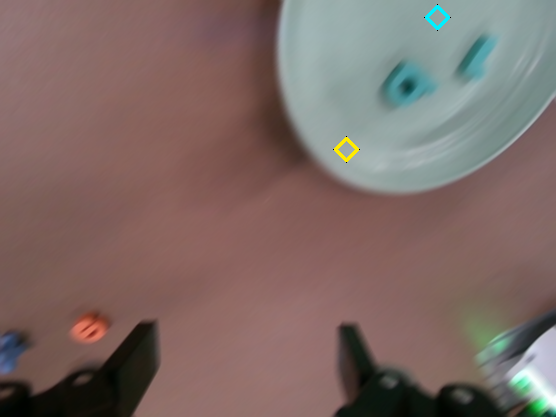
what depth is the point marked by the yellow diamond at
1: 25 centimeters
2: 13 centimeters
1
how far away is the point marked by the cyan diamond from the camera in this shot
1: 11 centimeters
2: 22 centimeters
2
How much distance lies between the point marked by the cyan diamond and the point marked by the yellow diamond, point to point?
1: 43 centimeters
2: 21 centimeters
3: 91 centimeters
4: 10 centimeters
4
